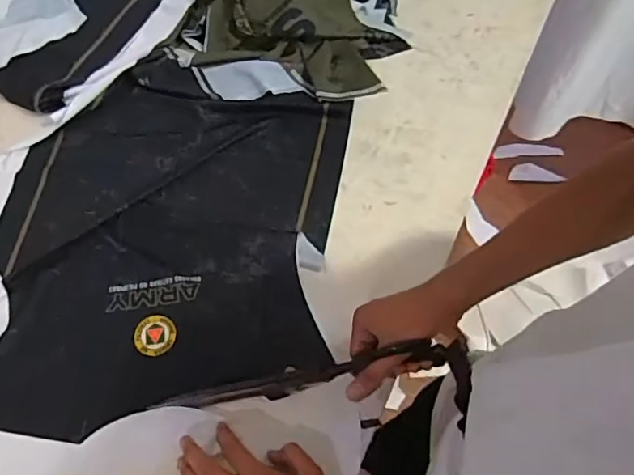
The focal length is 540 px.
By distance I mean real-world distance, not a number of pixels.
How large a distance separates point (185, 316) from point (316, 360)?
15.7 centimetres

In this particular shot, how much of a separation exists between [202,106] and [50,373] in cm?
42.1

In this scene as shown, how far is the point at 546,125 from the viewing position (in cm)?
136.2

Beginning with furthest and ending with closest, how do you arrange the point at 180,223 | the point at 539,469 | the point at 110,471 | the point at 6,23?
the point at 6,23
the point at 180,223
the point at 110,471
the point at 539,469

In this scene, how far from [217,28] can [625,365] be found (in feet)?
2.405

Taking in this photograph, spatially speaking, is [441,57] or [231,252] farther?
[441,57]

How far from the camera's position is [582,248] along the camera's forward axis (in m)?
0.487

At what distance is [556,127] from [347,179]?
2.761 ft

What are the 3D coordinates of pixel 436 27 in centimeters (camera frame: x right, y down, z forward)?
(19.9, -35.7, 91.2)

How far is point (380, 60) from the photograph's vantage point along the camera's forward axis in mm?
851

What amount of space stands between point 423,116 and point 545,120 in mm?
684

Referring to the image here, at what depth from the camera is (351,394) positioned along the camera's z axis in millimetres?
505

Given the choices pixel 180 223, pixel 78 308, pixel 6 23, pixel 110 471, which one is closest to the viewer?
pixel 110 471

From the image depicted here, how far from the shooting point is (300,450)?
0.525 metres

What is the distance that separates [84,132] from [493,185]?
1414 millimetres

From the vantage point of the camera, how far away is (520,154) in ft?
6.104

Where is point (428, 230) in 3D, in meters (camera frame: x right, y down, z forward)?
(0.136, -0.012, 0.696)

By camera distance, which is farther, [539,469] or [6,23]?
[6,23]

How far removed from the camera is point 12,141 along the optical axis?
2.384ft

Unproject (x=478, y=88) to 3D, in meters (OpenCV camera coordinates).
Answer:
(0.244, -0.231, 0.842)

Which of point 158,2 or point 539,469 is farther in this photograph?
point 158,2

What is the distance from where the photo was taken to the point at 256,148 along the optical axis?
2.450 ft

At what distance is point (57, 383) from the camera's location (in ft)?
1.834
